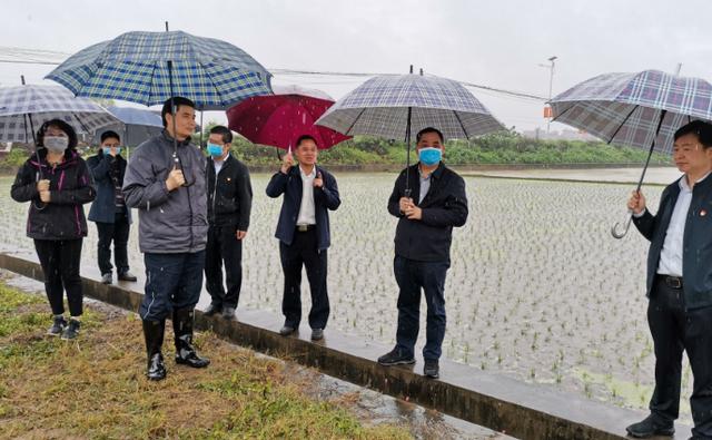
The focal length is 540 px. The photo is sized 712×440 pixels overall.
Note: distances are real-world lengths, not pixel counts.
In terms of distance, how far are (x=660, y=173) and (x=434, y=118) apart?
34.1m

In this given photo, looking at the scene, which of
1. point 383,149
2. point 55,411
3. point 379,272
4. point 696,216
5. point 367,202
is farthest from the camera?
point 383,149

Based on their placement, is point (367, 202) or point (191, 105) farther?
point (367, 202)

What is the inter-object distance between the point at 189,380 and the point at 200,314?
3.86 ft

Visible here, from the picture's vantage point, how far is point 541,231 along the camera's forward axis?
428 inches

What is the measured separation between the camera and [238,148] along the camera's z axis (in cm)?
3166

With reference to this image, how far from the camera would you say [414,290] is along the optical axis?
3555 mm

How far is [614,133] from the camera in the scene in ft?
10.7

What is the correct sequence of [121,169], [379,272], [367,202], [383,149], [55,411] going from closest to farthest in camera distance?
[55,411]
[121,169]
[379,272]
[367,202]
[383,149]

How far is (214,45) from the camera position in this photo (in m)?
3.42

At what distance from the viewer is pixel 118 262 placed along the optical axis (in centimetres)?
561

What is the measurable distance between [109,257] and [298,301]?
8.47 ft

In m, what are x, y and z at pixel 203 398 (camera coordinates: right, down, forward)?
(-0.90, 1.05, 3.22)

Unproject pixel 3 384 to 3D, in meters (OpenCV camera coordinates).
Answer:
(-2.13, 1.00, 3.30)

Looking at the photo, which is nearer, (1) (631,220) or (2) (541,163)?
(1) (631,220)

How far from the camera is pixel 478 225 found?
1143cm

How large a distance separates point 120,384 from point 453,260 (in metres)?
5.62

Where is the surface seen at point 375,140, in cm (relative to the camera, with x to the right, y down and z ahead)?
(135, -546, 3769)

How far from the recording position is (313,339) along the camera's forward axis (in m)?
3.99

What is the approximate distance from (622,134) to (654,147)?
0.21 meters

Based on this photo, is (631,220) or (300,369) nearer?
(631,220)

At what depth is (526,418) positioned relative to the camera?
119 inches

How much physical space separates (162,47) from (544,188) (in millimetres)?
20328
